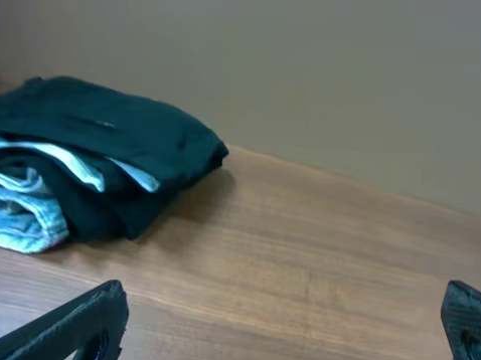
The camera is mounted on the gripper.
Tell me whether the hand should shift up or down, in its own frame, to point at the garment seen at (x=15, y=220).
down

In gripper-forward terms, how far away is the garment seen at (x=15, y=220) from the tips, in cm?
21.0 cm

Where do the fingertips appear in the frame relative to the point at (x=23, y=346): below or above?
above

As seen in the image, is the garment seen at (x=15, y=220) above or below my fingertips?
above

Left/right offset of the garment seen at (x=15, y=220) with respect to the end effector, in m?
0.280 m to the left

